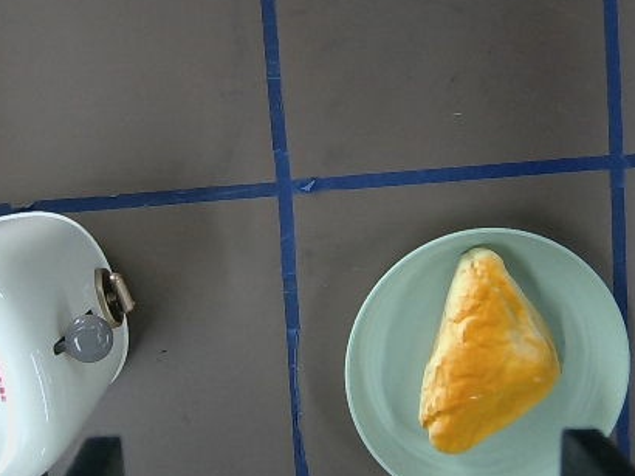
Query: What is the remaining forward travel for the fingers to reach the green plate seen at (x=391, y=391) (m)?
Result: 0.35m forward.
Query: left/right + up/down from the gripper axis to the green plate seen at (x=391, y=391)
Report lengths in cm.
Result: 6cm to the right / 12cm down.
